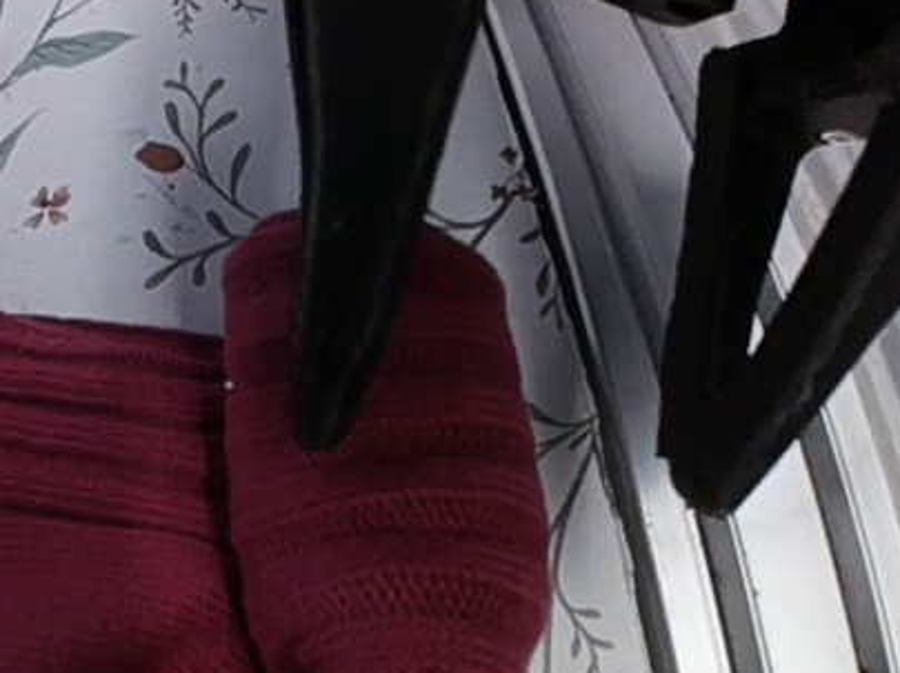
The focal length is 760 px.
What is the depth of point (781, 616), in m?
0.12
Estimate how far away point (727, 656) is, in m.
0.12
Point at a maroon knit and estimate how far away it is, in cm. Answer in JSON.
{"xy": [390, 551], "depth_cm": 8.3}
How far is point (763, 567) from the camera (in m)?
0.13
